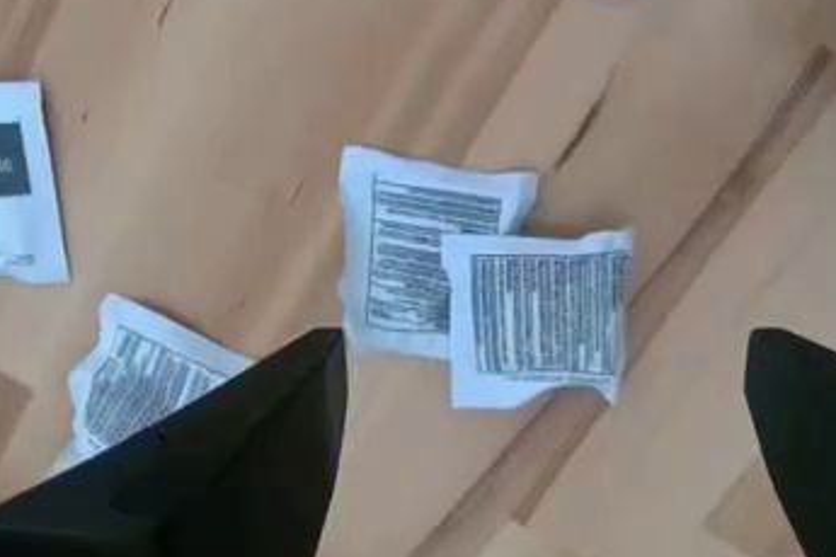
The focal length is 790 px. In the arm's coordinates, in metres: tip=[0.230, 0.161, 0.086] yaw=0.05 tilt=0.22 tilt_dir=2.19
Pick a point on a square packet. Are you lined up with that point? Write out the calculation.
Square packet: at (415, 202)
Spot straight below the gripper: (569, 246)
Error right in the picture ≈ -0.040 m
Error up in the picture ≈ 0.011 m
Picture right, in the arm's axes = (cos(yaw), sin(yaw)) = (cos(0.05), sin(0.05)) = (0.999, 0.050)
Picture up, in the arm's axes = (-sin(yaw), cos(yaw)) = (-0.050, 0.999)
Move = error right × picture right + error up × picture up = -0.040 × (0.999, 0.050) + 0.011 × (-0.050, 0.999) = (-0.041, 0.009) m
Target = tip + move = (0.230, 0.161) + (-0.041, 0.009) = (0.189, 0.170) m
Distance to move = √((-0.041)² + 0.009²) = 0.042 m
Lined up (within 0.02 m)? 0.042 ≥ 0.02, so no
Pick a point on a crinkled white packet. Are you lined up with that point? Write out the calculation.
Crinkled white packet: at (539, 289)
Spot straight below the gripper: (569, 246)
Error right in the picture ≈ -0.008 m
Error up in the picture ≈ -0.012 m
Picture right, in the arm's axes = (cos(yaw), sin(yaw)) = (cos(0.05), sin(0.05)) = (0.999, 0.050)
Picture up, in the arm's axes = (-sin(yaw), cos(yaw)) = (-0.050, 0.999)
Move = error right × picture right + error up × picture up = -0.008 × (0.999, 0.050) + (-0.012) × (-0.050, 0.999) = (-0.007, -0.012) m
Target = tip + move = (0.230, 0.161) + (-0.007, -0.012) = (0.223, 0.149) m
Distance to move = √((-0.007)² + (-0.012)²) = 0.014 m
Lined up (within 0.02 m)? 0.014 < 0.02, so yes
